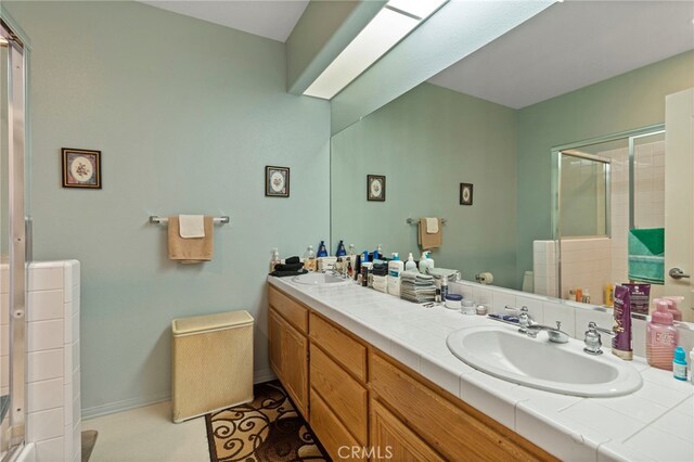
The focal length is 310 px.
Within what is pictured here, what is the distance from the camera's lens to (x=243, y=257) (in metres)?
2.39

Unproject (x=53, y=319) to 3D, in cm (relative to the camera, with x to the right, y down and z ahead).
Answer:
(-131, 39, 140)

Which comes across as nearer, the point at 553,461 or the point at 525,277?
the point at 553,461

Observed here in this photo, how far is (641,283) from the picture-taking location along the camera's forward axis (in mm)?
996

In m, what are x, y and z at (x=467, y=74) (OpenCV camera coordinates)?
(0.64, -0.83, 1.67)

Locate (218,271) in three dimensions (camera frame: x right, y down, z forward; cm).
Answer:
(-95, 30, 231)

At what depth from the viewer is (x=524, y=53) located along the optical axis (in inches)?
54.7

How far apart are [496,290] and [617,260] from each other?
474 millimetres

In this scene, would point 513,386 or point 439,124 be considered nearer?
point 513,386

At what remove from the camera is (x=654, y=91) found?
0.96 m

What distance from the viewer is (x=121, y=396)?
207 cm

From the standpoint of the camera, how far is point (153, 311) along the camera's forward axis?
213 centimetres

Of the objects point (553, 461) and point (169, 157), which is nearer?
point (553, 461)

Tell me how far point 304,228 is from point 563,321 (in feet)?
6.13

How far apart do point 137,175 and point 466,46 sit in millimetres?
2119

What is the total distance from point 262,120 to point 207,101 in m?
0.40

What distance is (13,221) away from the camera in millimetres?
1310

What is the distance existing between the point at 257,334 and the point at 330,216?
1118 millimetres

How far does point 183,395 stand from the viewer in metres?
1.94

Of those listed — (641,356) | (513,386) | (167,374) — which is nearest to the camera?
(513,386)

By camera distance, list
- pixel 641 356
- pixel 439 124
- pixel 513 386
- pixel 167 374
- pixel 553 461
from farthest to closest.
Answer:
1. pixel 167 374
2. pixel 439 124
3. pixel 641 356
4. pixel 513 386
5. pixel 553 461

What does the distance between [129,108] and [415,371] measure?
2316 mm

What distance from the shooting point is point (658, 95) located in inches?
37.6
